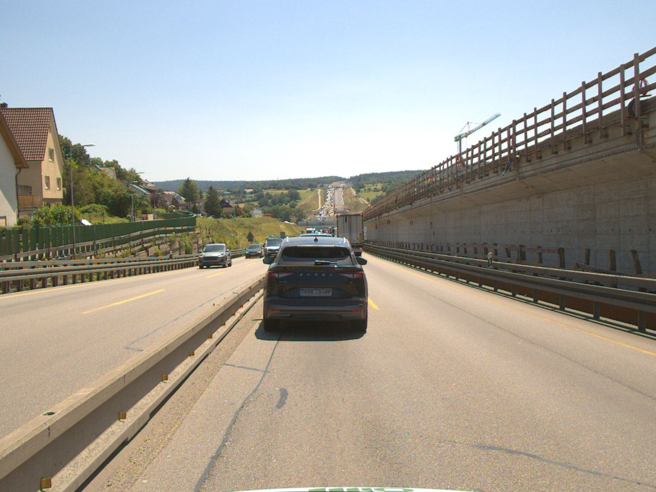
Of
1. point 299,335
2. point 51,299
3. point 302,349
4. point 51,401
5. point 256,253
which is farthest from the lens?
point 256,253

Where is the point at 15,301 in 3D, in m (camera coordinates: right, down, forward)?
(-8.32, 1.40, 17.60)

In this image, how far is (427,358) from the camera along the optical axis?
8.82m

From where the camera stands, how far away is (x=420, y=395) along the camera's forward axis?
22.1 feet

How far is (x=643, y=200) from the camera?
19140 mm

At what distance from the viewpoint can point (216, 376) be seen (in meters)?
7.61

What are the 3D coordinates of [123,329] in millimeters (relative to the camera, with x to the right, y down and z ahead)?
(-3645, 1424, 11782)

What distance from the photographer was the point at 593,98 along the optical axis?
1957cm

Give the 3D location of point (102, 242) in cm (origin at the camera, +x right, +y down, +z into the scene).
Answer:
(-1166, -15, 3419)

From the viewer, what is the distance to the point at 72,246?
2908cm

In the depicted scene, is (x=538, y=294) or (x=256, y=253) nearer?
(x=538, y=294)

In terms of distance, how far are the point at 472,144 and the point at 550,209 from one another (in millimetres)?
8722

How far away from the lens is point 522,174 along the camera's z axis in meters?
26.7

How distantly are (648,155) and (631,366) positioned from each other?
1074 centimetres

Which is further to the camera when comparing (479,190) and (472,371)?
(479,190)

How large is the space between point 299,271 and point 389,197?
64.6m

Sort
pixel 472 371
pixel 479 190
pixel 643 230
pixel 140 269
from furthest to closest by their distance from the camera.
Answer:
1. pixel 140 269
2. pixel 479 190
3. pixel 643 230
4. pixel 472 371

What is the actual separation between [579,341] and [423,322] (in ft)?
10.6

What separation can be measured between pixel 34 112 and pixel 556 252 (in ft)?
187

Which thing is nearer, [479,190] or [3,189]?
[479,190]

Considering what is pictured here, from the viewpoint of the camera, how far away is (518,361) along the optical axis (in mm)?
8752

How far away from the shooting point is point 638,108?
54.8ft

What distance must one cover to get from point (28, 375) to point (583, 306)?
44.9ft
